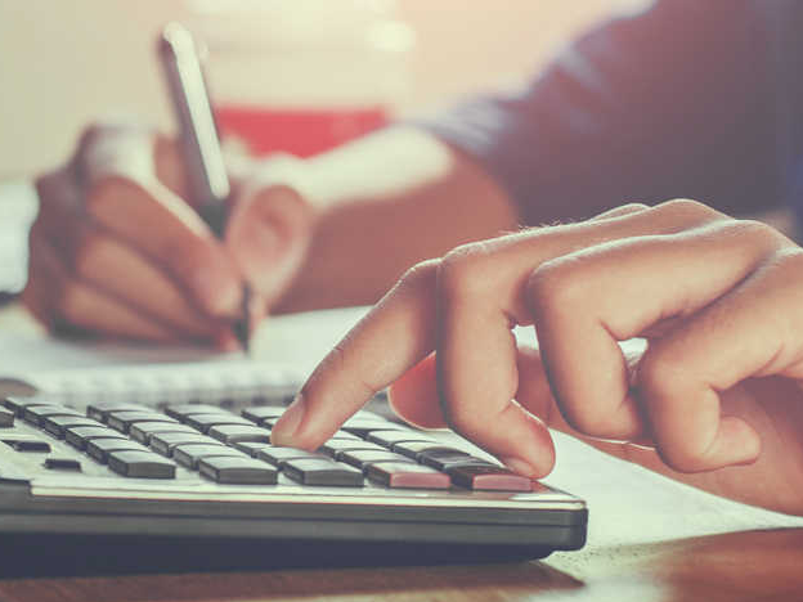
distance from camera to the pen at [201, 144]? Round it.
21 in
